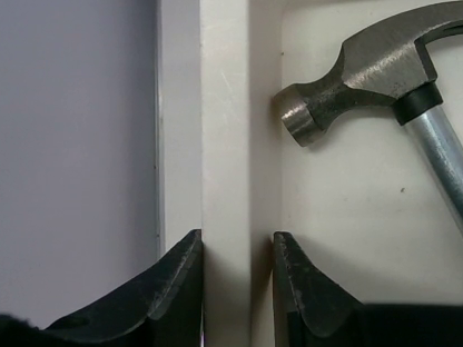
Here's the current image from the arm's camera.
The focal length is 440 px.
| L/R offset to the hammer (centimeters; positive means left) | -4.3 |
